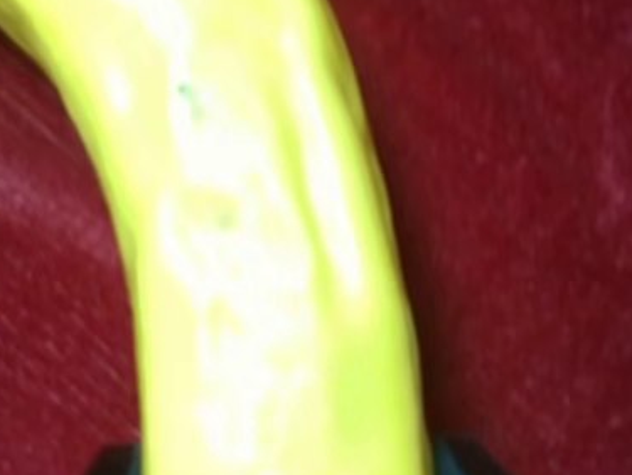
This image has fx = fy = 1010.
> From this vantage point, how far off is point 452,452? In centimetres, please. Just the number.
11
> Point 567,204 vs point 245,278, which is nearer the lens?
point 245,278
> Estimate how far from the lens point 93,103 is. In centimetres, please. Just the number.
10
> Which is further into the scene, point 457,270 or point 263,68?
point 457,270
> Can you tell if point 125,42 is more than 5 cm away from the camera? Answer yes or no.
yes
